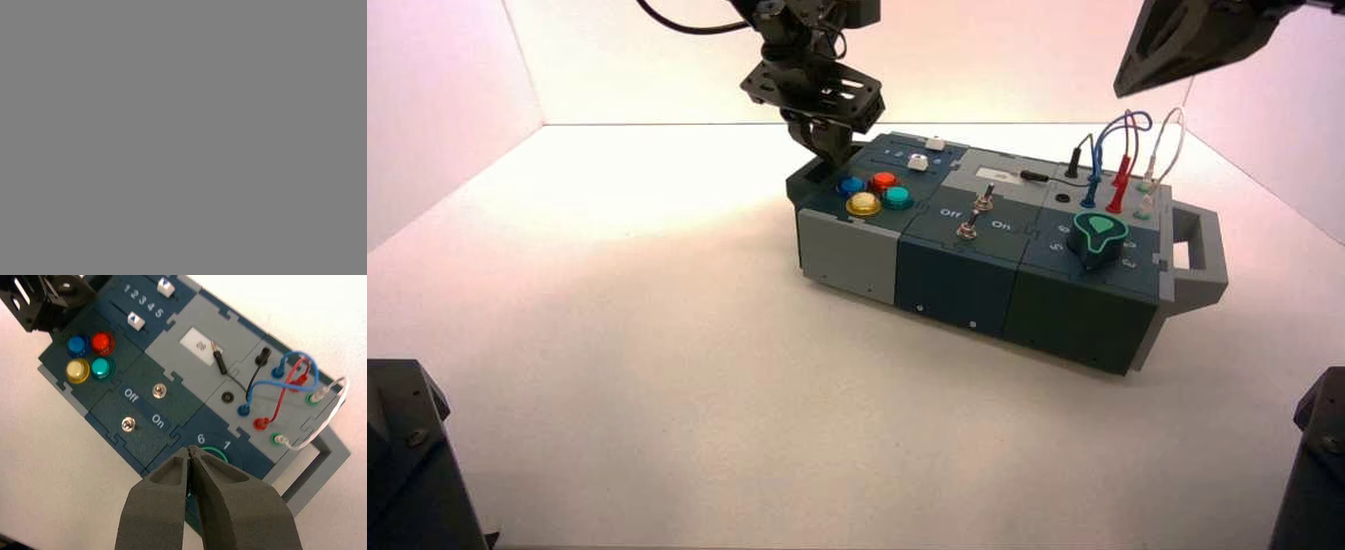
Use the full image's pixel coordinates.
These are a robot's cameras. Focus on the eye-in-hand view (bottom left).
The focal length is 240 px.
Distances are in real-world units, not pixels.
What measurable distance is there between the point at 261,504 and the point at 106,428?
0.246 meters

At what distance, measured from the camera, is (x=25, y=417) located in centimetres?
40.5

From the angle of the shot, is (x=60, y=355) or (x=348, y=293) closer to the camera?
(x=60, y=355)

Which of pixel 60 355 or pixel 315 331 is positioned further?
pixel 315 331

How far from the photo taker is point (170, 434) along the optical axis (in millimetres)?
280

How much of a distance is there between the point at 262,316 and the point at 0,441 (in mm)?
479

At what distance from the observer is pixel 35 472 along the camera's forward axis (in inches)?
15.26

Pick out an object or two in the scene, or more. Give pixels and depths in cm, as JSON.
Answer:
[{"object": "identical top switch", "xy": [159, 391], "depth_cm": 28.8}]

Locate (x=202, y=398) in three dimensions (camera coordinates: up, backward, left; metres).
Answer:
(0.016, -0.282, -0.021)

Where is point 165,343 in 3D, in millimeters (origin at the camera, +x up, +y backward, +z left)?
(85, -300, 22)

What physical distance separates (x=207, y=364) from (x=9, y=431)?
0.358m

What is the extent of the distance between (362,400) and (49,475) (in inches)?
18.77

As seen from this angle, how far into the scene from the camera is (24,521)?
1.242 feet

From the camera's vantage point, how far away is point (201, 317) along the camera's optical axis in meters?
0.300

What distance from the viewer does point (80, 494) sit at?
372 mm

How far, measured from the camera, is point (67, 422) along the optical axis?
1.289 feet

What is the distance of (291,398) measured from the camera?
10.58 inches

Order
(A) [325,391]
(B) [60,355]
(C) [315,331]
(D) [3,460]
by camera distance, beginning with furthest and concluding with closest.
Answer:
1. (D) [3,460]
2. (C) [315,331]
3. (B) [60,355]
4. (A) [325,391]
